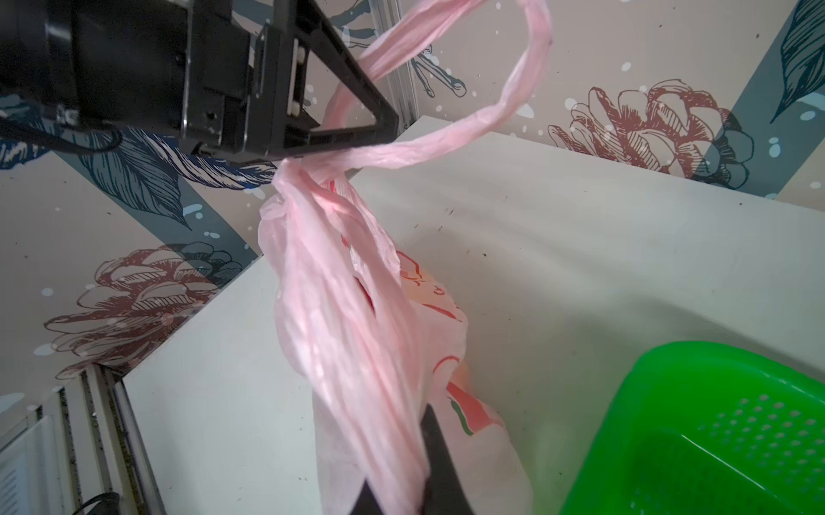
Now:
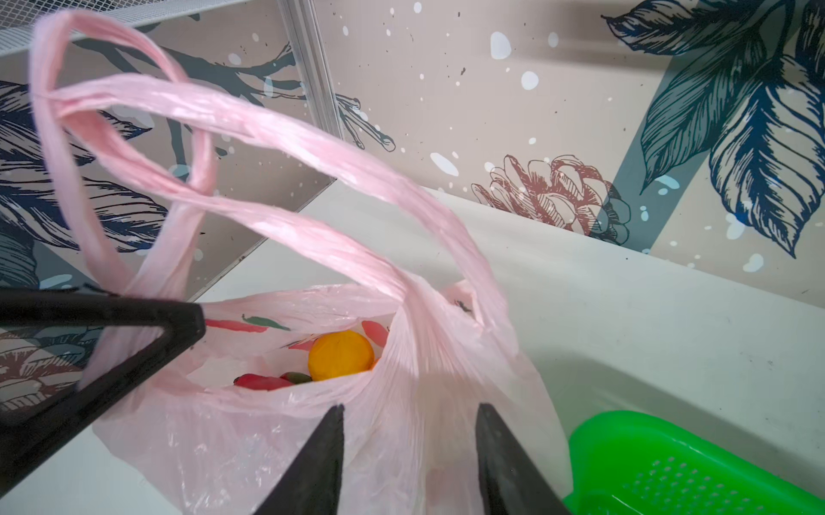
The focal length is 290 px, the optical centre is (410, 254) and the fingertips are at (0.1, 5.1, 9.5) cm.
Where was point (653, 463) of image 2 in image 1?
[740, 402]
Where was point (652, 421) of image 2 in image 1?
[741, 355]
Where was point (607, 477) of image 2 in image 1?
[677, 415]
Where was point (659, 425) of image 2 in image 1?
[751, 359]
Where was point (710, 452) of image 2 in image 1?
[817, 392]
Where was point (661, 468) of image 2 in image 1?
[750, 407]
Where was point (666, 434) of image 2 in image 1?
[757, 368]
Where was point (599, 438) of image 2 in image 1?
[669, 365]
